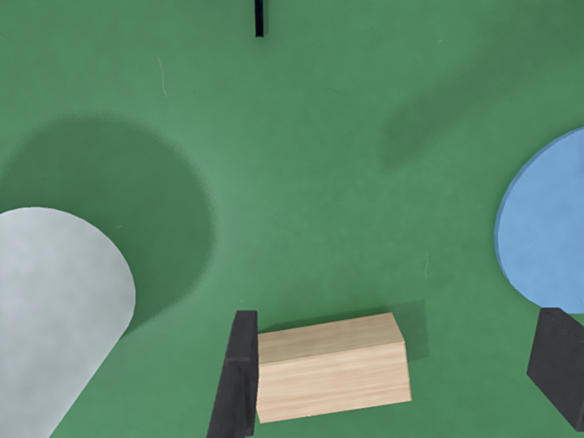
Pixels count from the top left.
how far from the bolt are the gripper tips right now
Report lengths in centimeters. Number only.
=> 14.2
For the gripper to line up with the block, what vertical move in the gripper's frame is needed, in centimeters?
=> 6.5 down
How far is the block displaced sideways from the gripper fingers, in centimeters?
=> 0.7 left
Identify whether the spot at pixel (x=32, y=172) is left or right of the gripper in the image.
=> left
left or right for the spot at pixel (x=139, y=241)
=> left
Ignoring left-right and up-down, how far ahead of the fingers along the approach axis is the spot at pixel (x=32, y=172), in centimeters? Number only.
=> 10.2
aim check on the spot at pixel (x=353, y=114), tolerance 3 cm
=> No
